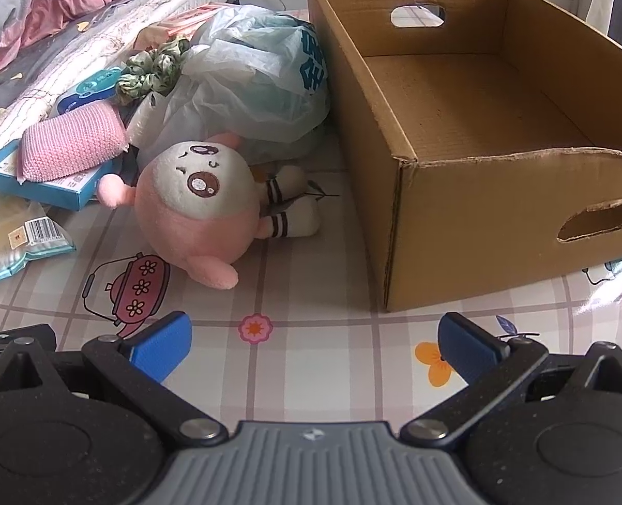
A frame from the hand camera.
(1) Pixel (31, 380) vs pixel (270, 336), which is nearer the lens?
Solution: Pixel (31, 380)
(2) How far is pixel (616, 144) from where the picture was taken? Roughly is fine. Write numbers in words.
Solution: Twenty-eight centimetres
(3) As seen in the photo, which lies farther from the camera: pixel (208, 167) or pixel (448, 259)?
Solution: Pixel (208, 167)
